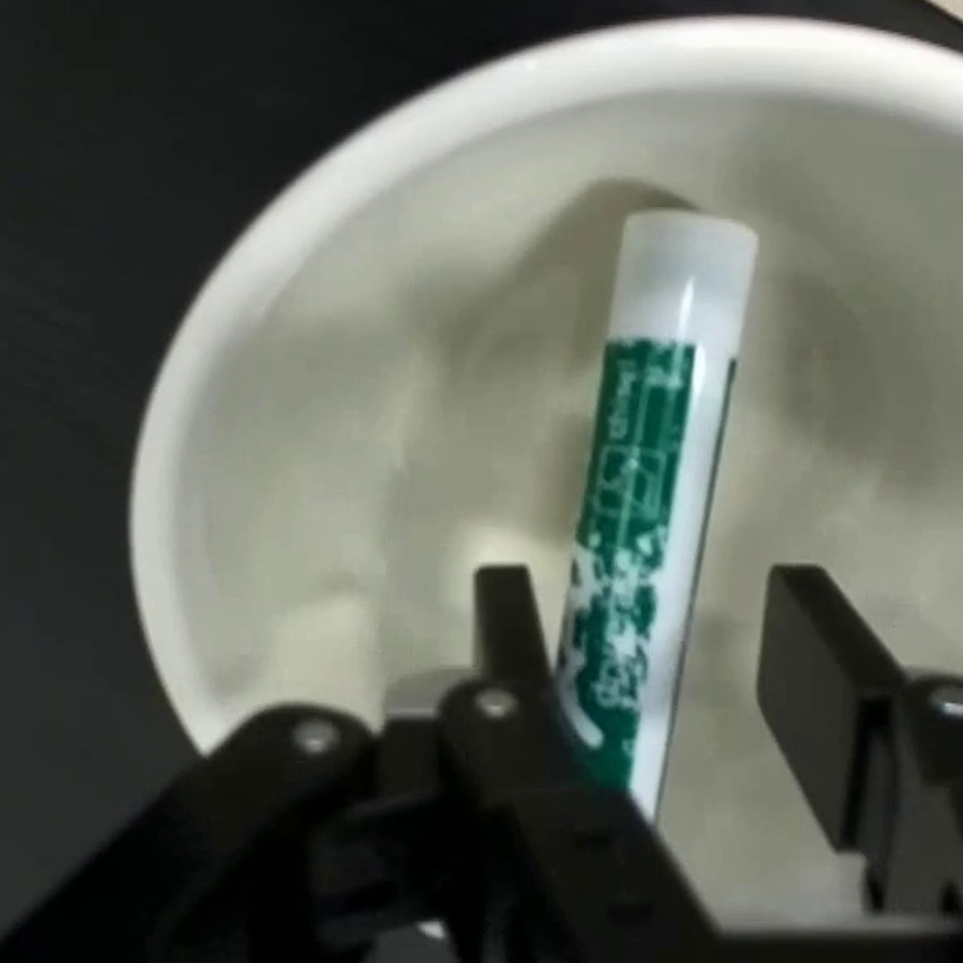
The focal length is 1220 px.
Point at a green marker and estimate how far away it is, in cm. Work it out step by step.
Pixel: (683, 279)
Edge pixels: (582, 498), (705, 520)
Size in pixels = sqrt((705 - 582)**2 + (520 - 498)**2) = 125 px
Physical size ~ 1.7 cm
Distance from the camera = focal length * physical size / size in pixels = 1220 * 1.7 / 125 = 16.6 cm
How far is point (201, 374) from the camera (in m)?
0.134
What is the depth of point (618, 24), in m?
0.169
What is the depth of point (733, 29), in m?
0.113
